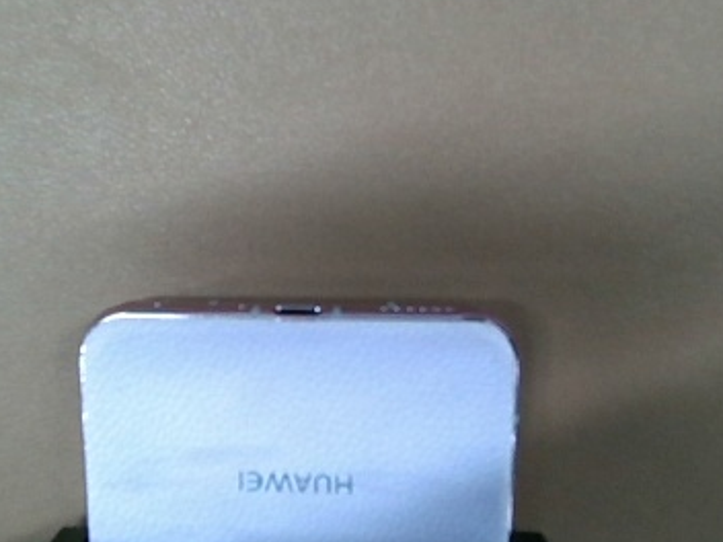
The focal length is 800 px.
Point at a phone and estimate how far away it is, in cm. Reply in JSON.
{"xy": [302, 462], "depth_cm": 13.5}
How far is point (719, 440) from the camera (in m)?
0.153
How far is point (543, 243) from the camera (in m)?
0.148
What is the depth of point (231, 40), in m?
0.143
